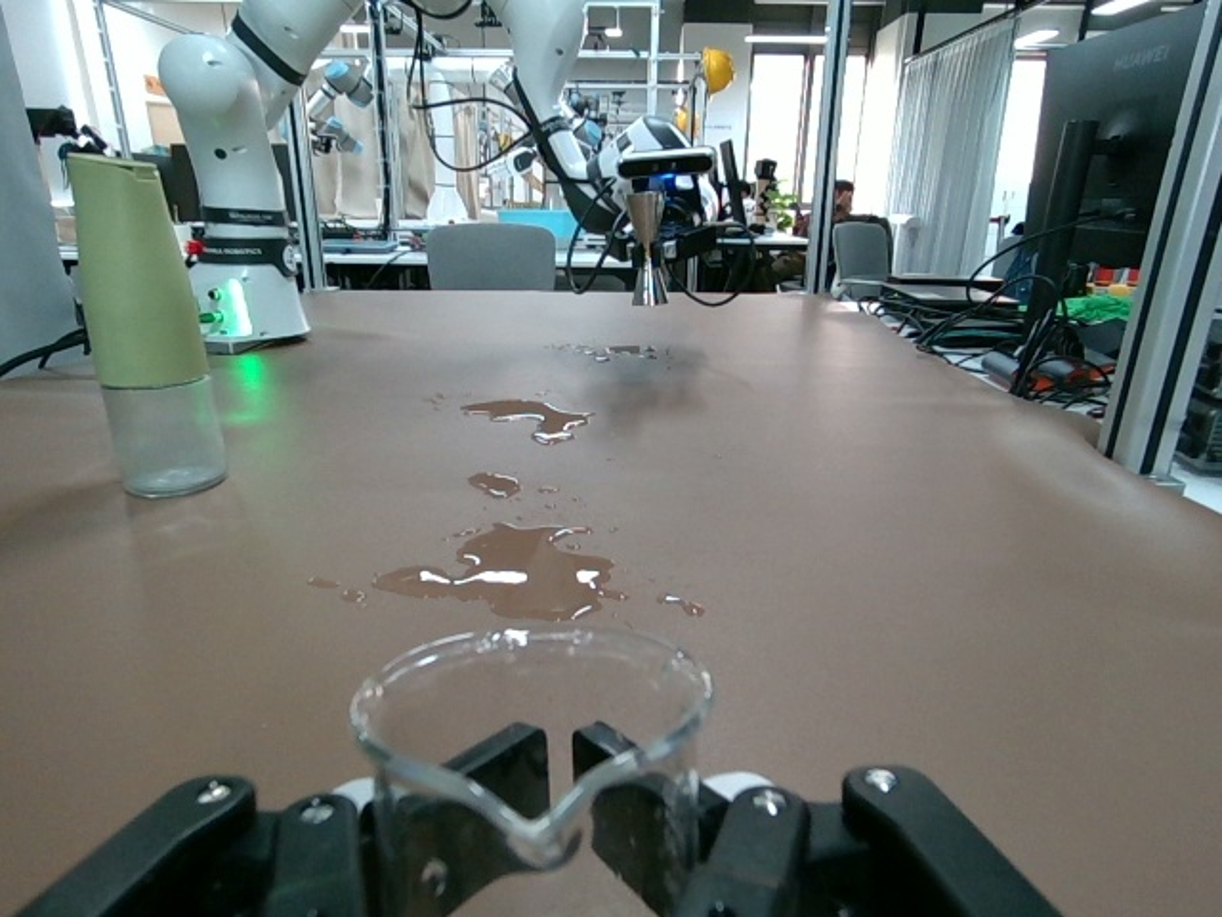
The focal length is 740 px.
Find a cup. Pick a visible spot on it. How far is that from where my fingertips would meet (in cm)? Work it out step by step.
Where the fingertips would meet: at (566, 730), depth ≈ 16.4 cm
Cup: at (531, 749), depth ≈ 13.8 cm
Ahead = object depth - fingertip depth = 13.8 - 16.4 = -2.6 cm
Right of the fingertips ≈ -0.5 cm
Down from the fingertips ≈ -0.6 cm
Distance = √(ahead² + right² + down²) = √((-2.6)² + (-0.5)² + (-0.6)²) = 2.7 cm
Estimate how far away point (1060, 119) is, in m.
1.13
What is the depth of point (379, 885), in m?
0.09
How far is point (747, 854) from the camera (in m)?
0.10
